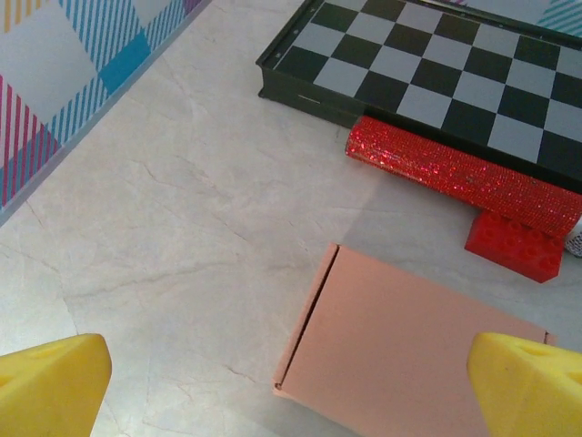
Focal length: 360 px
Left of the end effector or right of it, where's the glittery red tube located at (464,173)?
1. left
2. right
2
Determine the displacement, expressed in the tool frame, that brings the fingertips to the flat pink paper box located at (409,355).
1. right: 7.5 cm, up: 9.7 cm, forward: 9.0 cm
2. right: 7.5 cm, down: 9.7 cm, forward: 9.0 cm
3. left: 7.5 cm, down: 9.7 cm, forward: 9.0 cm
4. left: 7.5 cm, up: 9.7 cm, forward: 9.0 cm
2
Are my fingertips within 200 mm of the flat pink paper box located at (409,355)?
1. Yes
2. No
1
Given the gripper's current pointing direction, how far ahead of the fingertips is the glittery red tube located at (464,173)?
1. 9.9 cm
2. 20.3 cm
2
